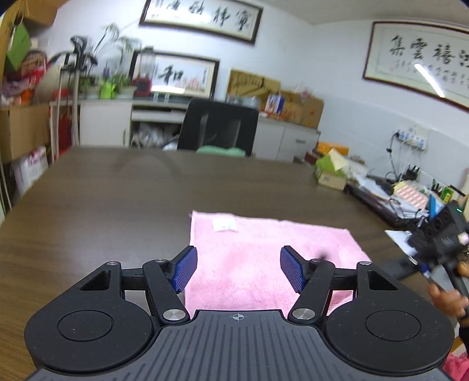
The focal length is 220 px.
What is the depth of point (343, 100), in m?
1.640
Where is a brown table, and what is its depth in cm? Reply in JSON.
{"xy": [117, 205], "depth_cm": 33.4}
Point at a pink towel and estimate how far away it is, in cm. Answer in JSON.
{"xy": [248, 258], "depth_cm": 29.3}
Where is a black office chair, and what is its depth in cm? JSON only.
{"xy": [218, 126], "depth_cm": 123.0}
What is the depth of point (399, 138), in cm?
113.5
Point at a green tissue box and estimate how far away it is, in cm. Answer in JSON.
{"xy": [331, 169], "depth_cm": 66.0}
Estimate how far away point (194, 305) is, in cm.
21.0
